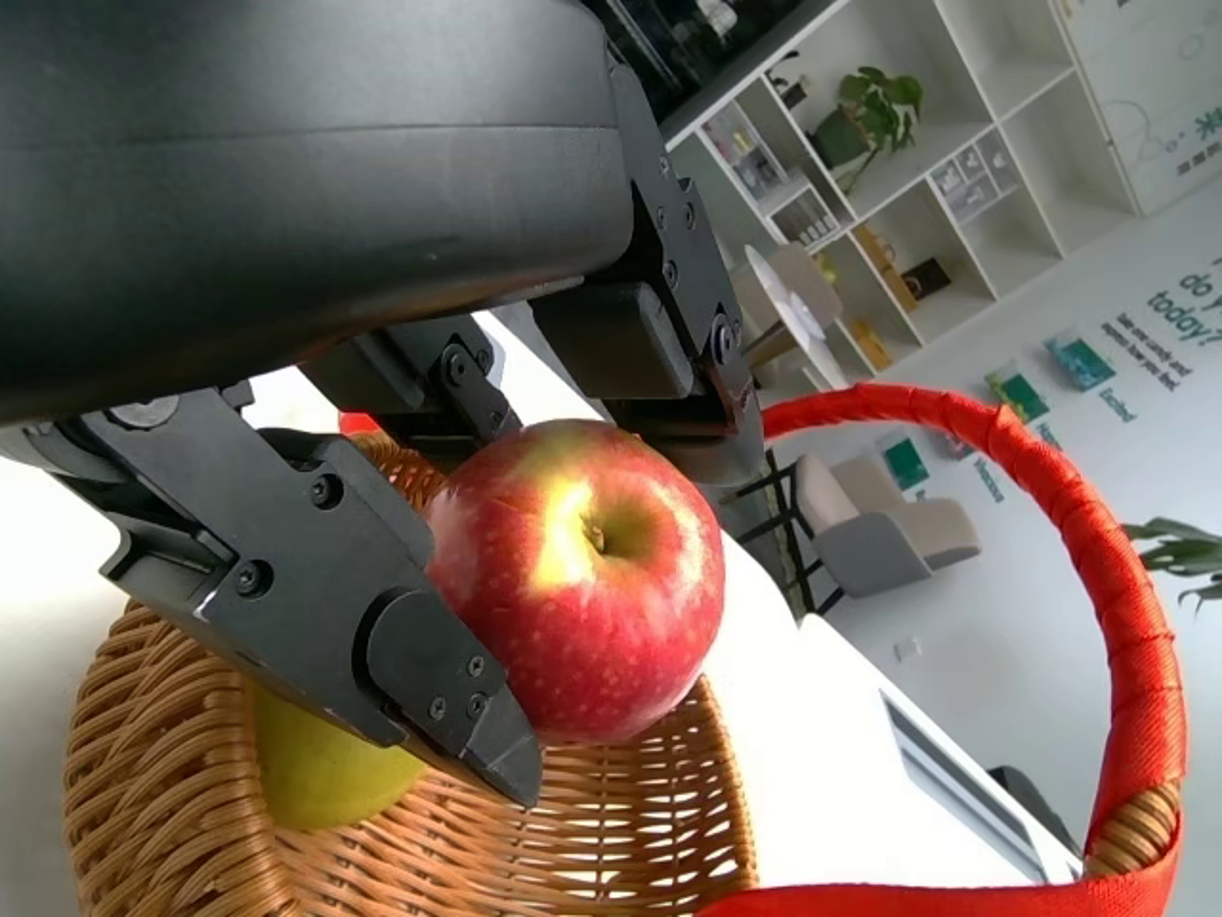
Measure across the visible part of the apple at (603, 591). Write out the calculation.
Real size ≈ 6.2 cm
Opposite edges: (498, 440), (679, 700)
Size in pixels = √((679 - 498)² + (700 - 440)²) = 317 px
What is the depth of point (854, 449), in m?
3.802
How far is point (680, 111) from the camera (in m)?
3.574
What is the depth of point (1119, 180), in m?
3.424
